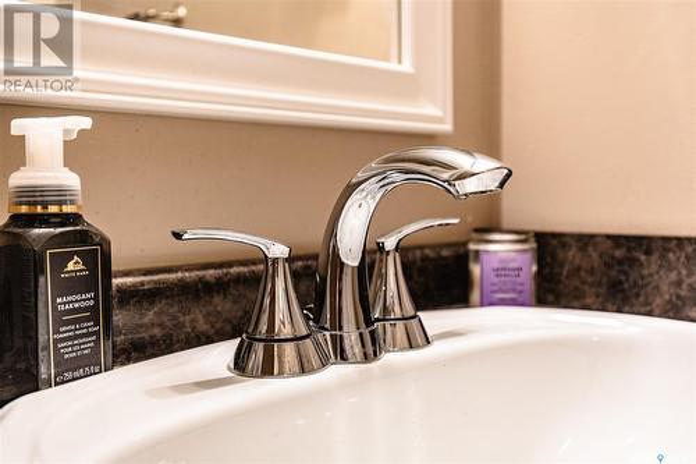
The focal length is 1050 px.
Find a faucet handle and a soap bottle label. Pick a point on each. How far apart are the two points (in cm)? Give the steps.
Faucet handle: at (270, 315), depth ~ 59.8 cm
Soap bottle label: at (74, 312), depth ~ 56.9 cm
Offset in the image plane ~ 10.4 cm
Depth offset = 59.8 - 56.9 = 2.9 cm
Total distance = sqrt(offset in the image plane**2 + depth offset**2) = sqrt(10.4**2 + 2.9**2) = 10.8 cm
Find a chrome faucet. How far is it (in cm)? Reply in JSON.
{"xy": [345, 269], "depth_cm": 63.0}
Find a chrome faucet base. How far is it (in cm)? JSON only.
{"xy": [279, 357], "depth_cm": 59.3}
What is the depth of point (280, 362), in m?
0.59
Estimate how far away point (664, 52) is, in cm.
78.8
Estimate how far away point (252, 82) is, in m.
0.71
